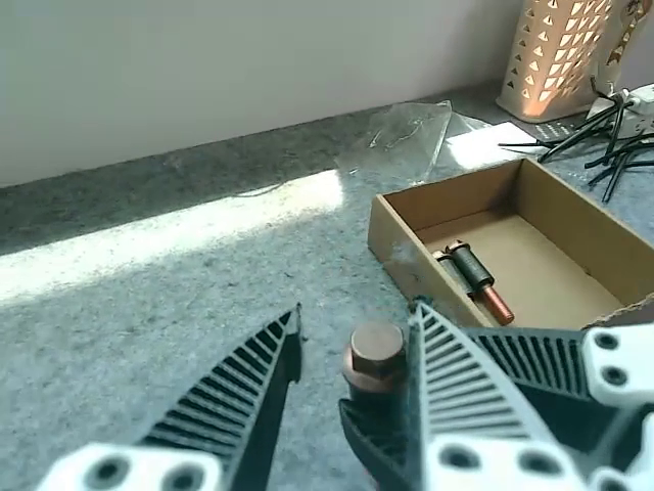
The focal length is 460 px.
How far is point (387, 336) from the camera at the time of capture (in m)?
0.124

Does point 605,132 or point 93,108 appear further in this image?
point 605,132

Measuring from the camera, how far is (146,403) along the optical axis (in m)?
0.270

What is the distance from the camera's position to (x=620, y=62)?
0.571 meters

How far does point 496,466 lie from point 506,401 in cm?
1.7

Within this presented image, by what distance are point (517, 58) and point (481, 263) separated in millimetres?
322

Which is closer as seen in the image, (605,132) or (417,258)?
(417,258)

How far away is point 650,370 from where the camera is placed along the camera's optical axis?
107 millimetres

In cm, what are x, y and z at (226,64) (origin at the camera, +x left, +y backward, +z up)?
(10.0, -45.6, 17.7)

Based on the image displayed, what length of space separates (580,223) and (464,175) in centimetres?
9.5

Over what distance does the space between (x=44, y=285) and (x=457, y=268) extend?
0.986 feet

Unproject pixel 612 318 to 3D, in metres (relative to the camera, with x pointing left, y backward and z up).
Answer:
(-0.165, -0.269, -0.043)

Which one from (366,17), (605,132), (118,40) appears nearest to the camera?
(118,40)

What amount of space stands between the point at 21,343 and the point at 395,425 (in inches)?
10.88

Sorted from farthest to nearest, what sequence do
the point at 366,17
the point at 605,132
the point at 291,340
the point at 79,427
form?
the point at 605,132 → the point at 366,17 → the point at 79,427 → the point at 291,340

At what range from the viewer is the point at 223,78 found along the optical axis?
46.2 cm

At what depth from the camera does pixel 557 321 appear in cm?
32.6

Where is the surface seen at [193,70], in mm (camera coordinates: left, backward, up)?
(129, -444, 168)

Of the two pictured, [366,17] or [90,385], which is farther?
[366,17]

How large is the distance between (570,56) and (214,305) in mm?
473

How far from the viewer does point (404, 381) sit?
0.123 m

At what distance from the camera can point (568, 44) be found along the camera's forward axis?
1.653 ft

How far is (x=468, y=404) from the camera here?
0.288 feet
